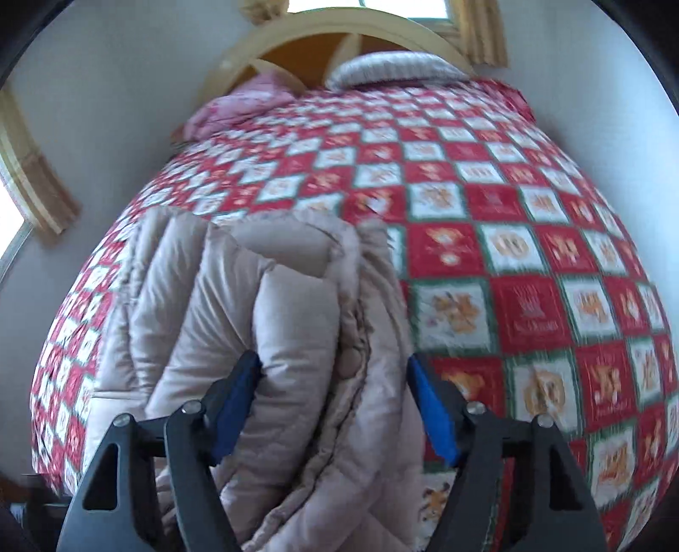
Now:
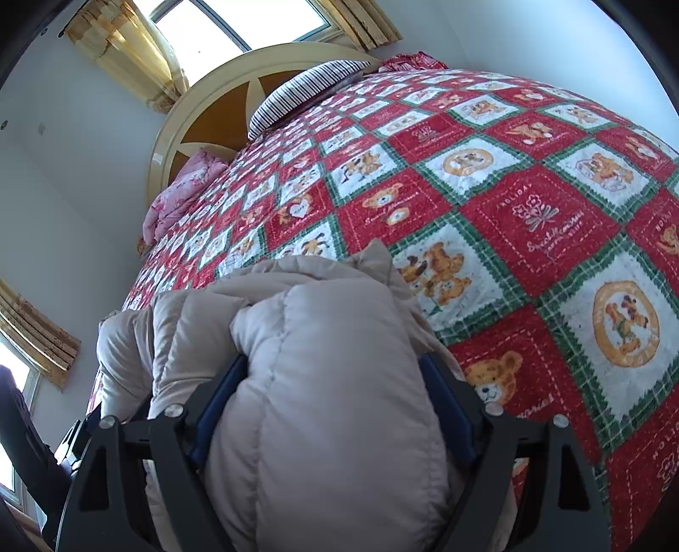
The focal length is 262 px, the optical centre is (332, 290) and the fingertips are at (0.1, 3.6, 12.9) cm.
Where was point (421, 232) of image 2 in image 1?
[460, 279]
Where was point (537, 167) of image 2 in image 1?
[550, 278]
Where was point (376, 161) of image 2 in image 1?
[448, 200]
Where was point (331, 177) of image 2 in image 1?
[409, 190]
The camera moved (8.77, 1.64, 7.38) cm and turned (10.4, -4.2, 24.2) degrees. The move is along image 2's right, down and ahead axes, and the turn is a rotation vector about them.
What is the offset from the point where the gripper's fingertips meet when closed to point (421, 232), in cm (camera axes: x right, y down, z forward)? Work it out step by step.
Match in image 1: (460, 279)
Lens distortion: too large to triangulate
Estimated depth ~ 18.4 cm
Right of the camera ~ 6.7 cm
Down from the camera ~ -4.3 cm
From the fingertips = (right, down, depth) - fingertips = (6.7, -4.3, 18.4) - (0.1, 3.6, 12.9) = (6.6, -7.9, 5.5) cm
If I closed now, would that point be between the fingertips? no
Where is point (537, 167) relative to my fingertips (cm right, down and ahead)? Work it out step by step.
Match in image 1: (550, 278)
Lens distortion: large, but it has little effect on this depth
Corrected for the turn = (550, 278) rotated by (-10.4, 4.2, -24.2) degrees = (563, 229)
Parallax in y = 229 - 167 = 62 px
Pixels from centre = 229 - 290 = -61 px
Depth = (focal length * move down - pixels from centre * move ahead) / parallax = (262 * 1.64 - (-61) * 7.38) / 62 = (429.68 - (-450.18)) / 62 = 879.86 / 62 = 14.2 cm
Right of the camera ~ 16.4 cm
Down from the camera ~ -9.8 cm
From the fingertips = (right, down, depth) - fingertips = (16.4, -9.8, 14.2) - (0.1, 3.6, 12.9) = (16.3, -13.4, 1.3) cm
If I closed now, would that point be between the fingertips? no
